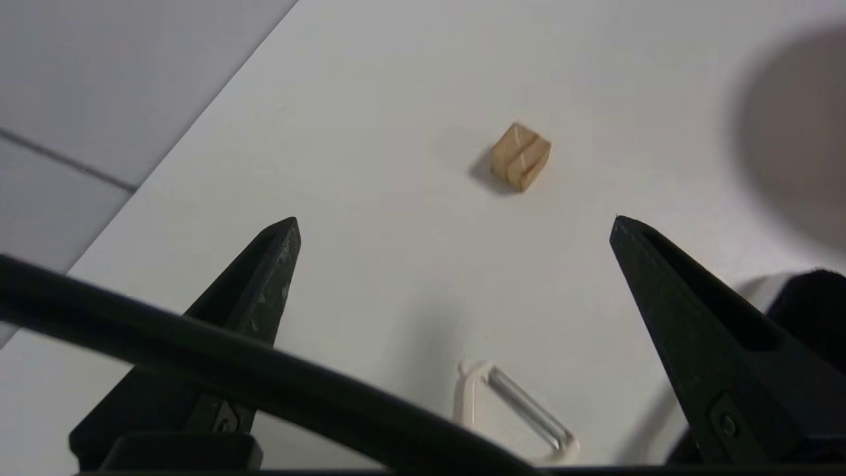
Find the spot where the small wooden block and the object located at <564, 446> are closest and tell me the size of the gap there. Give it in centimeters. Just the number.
9.8
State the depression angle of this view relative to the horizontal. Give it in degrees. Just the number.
73
